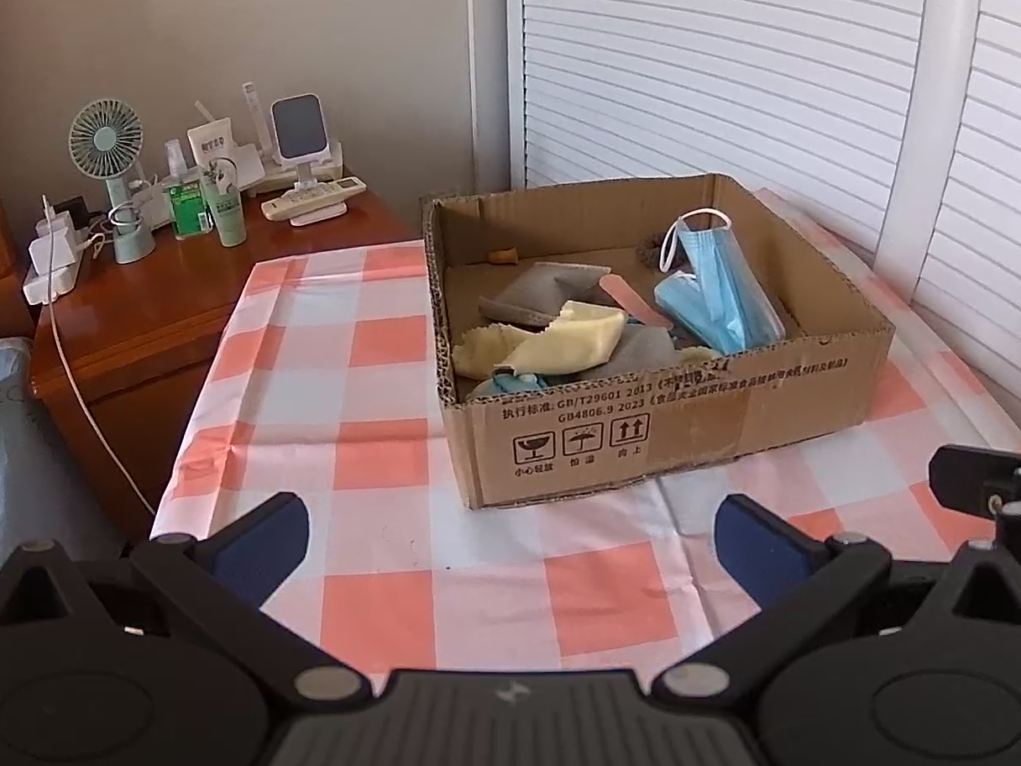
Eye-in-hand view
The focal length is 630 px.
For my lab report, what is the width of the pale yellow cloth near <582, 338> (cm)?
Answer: Approximately 3.4 centimeters
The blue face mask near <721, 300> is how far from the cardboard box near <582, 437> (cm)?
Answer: Approximately 13.7 centimeters
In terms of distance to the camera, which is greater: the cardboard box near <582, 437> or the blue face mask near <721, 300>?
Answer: The blue face mask
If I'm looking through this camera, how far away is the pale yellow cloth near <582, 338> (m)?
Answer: Approximately 0.352 meters
